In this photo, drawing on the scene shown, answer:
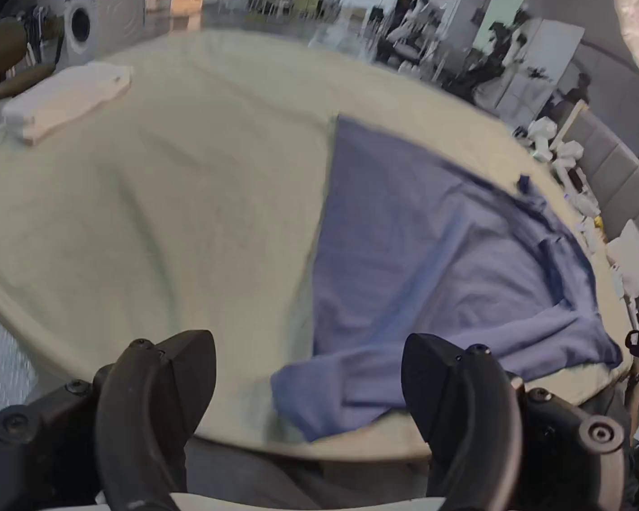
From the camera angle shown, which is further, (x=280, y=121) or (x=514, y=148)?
(x=514, y=148)

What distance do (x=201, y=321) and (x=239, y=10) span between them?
6.94m

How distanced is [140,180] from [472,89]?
3.03 metres

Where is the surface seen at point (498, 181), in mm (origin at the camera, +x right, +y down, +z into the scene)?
(403, -152, 465)

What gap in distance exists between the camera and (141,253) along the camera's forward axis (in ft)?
0.63

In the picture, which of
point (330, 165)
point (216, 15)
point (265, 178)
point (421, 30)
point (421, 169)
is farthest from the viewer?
point (216, 15)

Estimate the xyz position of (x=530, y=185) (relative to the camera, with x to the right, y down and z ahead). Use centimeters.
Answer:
(50.4, -14.8, 45.8)

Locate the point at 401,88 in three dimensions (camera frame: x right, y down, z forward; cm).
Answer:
(26.7, -52.4, 66.7)

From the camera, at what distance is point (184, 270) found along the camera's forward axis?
0.20 meters

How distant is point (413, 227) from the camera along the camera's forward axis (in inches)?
11.49

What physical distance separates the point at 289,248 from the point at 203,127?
227 millimetres

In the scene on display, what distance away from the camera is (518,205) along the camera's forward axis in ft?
1.35

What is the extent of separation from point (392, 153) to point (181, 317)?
36.7 cm

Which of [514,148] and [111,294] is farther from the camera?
[514,148]

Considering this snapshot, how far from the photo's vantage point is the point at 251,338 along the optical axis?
0.608 feet

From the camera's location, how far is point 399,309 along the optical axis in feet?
0.74

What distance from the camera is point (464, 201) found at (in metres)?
0.36

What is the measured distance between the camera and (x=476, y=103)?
199.7cm

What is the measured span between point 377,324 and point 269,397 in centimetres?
10.7

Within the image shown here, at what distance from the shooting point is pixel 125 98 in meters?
0.30

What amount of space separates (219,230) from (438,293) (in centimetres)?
22.7

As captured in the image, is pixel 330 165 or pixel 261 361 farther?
pixel 330 165

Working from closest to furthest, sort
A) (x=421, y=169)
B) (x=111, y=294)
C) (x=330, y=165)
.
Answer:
(x=111, y=294), (x=330, y=165), (x=421, y=169)
